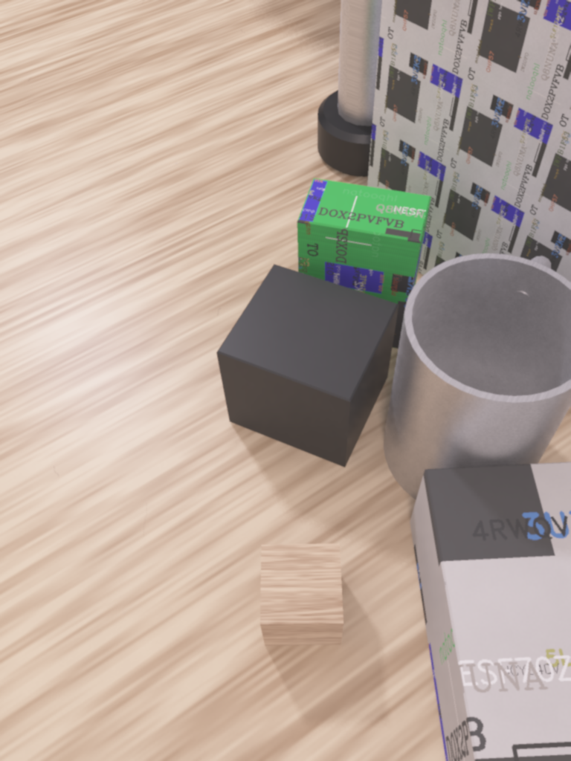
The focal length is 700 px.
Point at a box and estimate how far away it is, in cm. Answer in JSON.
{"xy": [363, 239], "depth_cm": 35.0}
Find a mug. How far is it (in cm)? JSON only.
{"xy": [482, 348], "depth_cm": 36.0}
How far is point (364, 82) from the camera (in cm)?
45.4
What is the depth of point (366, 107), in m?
0.468
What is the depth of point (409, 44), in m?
0.345
